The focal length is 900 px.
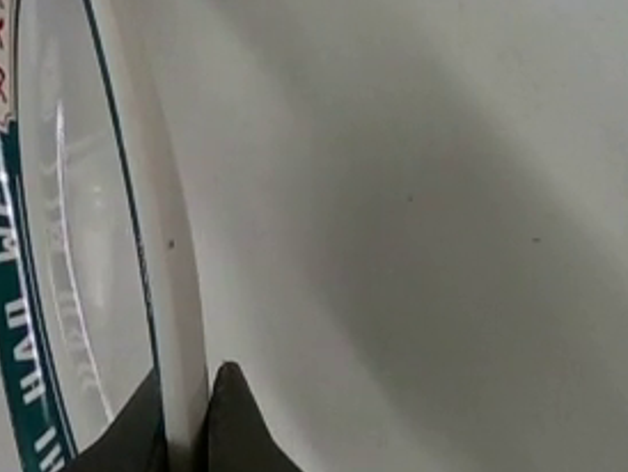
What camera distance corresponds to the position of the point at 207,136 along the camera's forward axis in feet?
1.365

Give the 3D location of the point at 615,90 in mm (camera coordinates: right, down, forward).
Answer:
(95, -46, 297)

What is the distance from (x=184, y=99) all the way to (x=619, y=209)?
210 mm

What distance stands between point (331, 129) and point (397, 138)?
0.107 feet

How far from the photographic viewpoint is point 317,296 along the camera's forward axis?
0.386m

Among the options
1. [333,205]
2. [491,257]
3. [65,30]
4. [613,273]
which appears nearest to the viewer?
[65,30]

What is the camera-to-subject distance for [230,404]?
0.118 meters

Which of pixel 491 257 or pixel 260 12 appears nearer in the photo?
pixel 491 257

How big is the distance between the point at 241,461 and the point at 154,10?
1.192ft

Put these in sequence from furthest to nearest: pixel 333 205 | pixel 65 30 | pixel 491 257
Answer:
pixel 333 205 > pixel 491 257 > pixel 65 30

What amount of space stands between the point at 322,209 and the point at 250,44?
3.13 inches

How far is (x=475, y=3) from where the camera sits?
32.4cm

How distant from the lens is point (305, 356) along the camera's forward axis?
39.4 centimetres

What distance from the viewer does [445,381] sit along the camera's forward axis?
1.149ft

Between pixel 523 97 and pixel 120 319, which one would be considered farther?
pixel 523 97

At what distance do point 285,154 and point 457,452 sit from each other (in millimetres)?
142

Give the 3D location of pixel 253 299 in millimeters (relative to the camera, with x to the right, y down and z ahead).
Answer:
(-28, 29, 410)

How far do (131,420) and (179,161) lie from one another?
0.328 m

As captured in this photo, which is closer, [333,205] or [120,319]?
[120,319]

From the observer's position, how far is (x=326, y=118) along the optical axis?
14.64 inches

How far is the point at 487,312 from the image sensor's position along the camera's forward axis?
0.335 meters

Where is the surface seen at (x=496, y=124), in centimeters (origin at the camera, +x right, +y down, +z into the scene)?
(6.3, -3.9, 32.4)

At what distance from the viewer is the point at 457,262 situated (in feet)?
1.116
